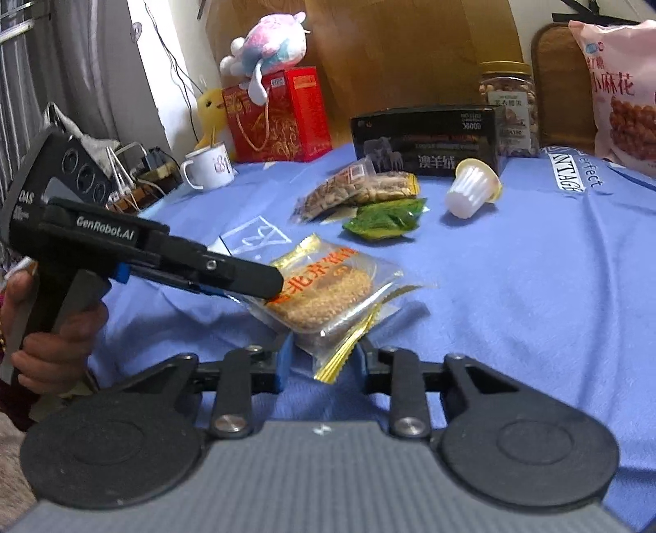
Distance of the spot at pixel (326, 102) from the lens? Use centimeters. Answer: 62 centimeters
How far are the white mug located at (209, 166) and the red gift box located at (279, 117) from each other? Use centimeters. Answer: 17 centimeters
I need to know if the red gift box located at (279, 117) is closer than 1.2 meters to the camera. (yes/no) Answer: yes
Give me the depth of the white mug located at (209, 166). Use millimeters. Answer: 557 millimeters
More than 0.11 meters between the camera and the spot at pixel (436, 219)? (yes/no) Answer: yes
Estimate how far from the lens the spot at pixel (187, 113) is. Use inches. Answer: 32 inches
